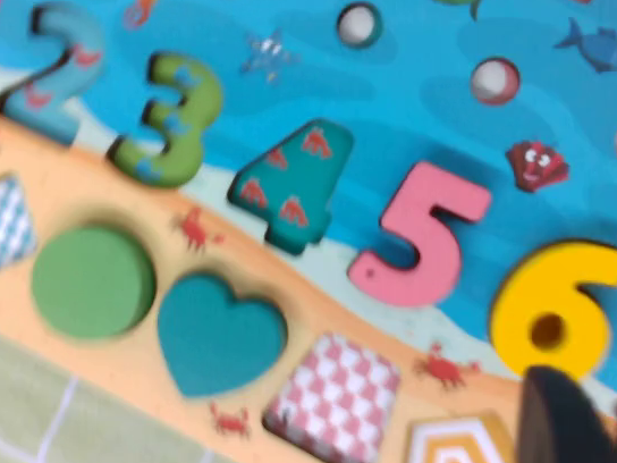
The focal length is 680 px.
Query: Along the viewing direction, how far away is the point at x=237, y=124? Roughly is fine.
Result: Roughly 19 cm
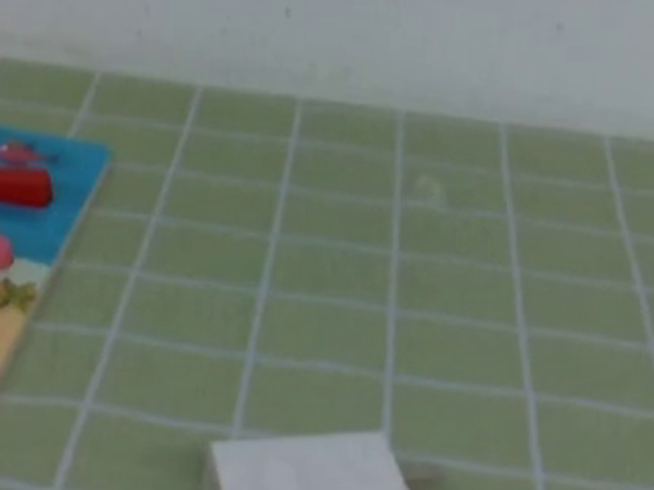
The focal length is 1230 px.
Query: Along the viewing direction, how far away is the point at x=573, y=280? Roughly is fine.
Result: Roughly 53 cm
